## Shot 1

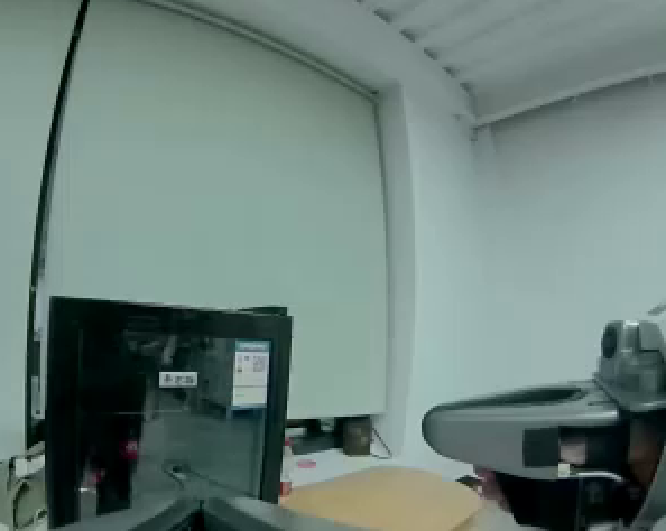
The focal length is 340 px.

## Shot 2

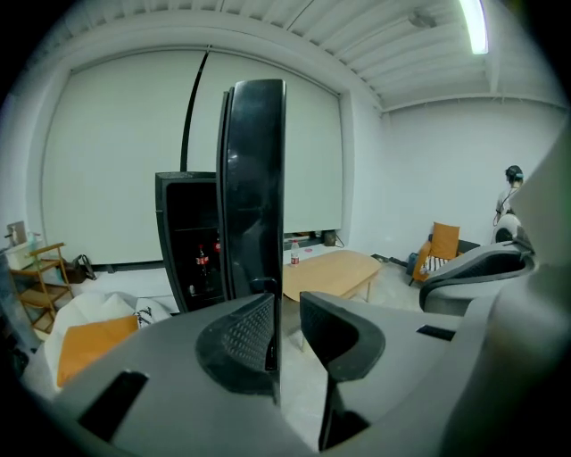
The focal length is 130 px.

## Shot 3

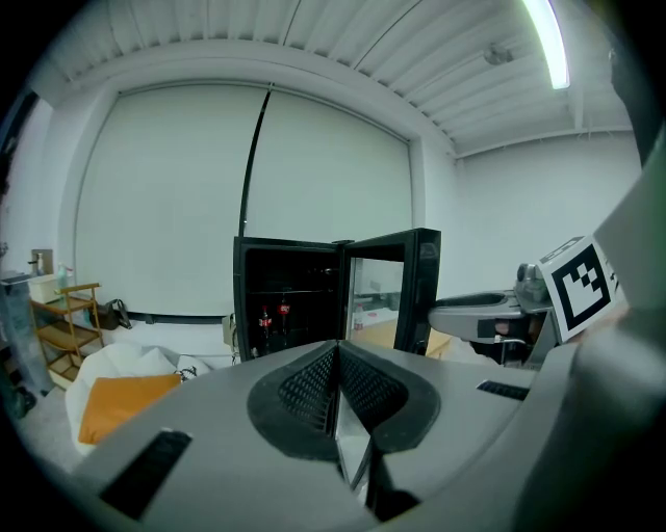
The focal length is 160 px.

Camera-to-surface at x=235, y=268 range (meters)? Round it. It's about 0.40 m away.
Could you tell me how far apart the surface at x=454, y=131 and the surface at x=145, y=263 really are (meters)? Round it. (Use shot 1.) It comes to 2.35 m.
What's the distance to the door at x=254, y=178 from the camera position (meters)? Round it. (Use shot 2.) Looks like 0.11 m.
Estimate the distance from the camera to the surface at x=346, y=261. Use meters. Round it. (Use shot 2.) 1.08 m.
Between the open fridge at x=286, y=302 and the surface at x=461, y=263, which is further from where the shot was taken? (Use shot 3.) The surface at x=461, y=263, I'd say.
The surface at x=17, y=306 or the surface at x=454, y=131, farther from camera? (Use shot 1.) Looks like the surface at x=454, y=131.
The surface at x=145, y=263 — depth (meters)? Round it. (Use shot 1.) The camera is 1.11 m from the surface at x=145, y=263.
